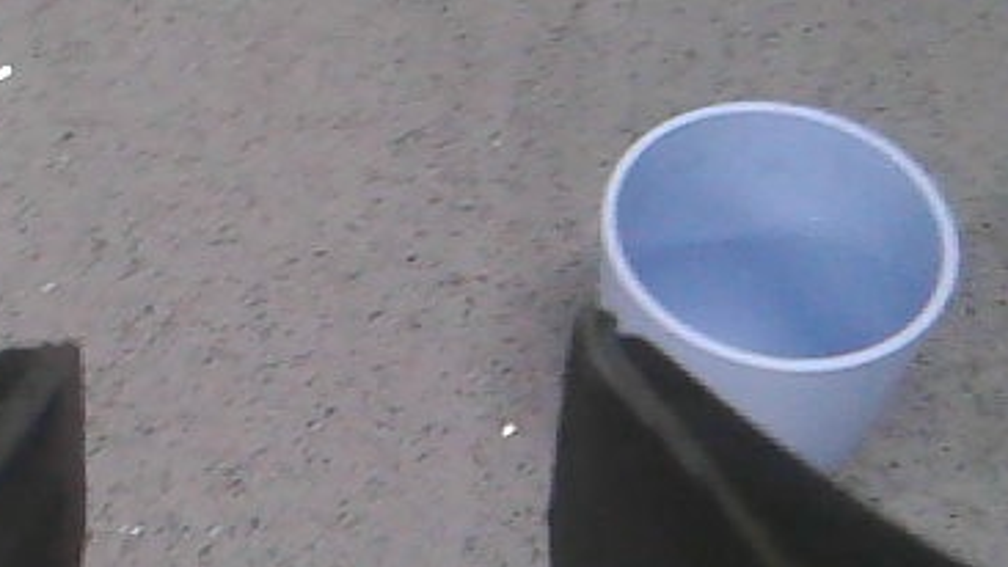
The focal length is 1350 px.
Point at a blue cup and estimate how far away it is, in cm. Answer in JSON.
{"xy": [778, 271], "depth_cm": 38.1}
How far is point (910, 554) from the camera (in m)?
0.08
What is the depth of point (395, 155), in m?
0.48
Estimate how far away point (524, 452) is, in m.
0.40
